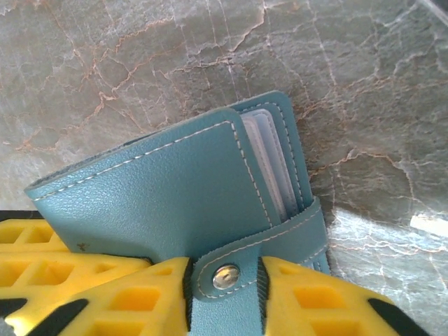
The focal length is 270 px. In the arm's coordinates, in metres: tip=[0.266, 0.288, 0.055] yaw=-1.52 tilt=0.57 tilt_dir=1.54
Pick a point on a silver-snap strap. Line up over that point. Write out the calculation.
Silver-snap strap: at (231, 269)
Going straight down, the gripper lands at: (228, 268)
Offset right in the picture ≈ 0.003 m
Offset up in the picture ≈ 0.002 m
Picture right, in the arm's axes = (cos(yaw), sin(yaw)) = (cos(-1.52), sin(-1.52)) = (0.051, -0.999)
Picture up, in the arm's axes = (-sin(yaw), cos(yaw)) = (0.999, 0.051)
Move = offset right × picture right + offset up × picture up = 0.003 × (0.051, -0.999) + 0.002 × (0.999, 0.051) = (0.002, -0.003) m
Goal = tip + move = (0.266, 0.288) + (0.002, -0.003) = (0.268, 0.285) m
Length of the move = √(0.002² + (-0.003)²) = 0.004 m
Already lined up (within 0.02 m)? 0.004 < 0.02, so yes
